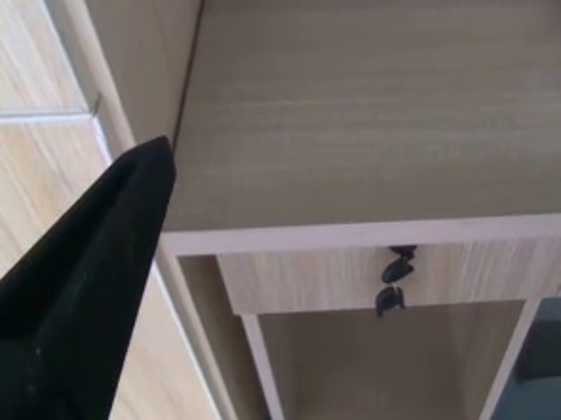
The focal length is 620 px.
In this photo, of the surface at [394, 297] and the surface at [347, 10], the one closer to the camera is the surface at [394, 297].
Between the surface at [371, 162] and the surface at [375, 400], the one that comes first in depth is the surface at [371, 162].
The camera is separated from the surface at [10, 198] by 46.2 centimeters.
Looking through the camera, the surface at [531, 278] is about 52.9 centimeters away.
distance from the surface at [347, 10] to the surface at [371, 109] is roughly 14.2 centimeters
